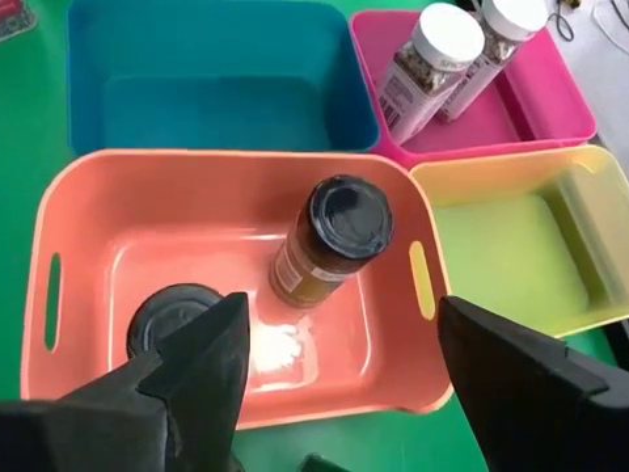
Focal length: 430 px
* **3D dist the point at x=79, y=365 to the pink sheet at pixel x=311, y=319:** Pink sheet not found.
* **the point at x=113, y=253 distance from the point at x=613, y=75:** 248.7 centimeters.
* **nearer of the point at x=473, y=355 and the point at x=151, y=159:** The point at x=473, y=355.
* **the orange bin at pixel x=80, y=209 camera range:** 22.3 centimeters.
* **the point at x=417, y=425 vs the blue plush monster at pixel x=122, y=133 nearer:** Blue plush monster not visible.
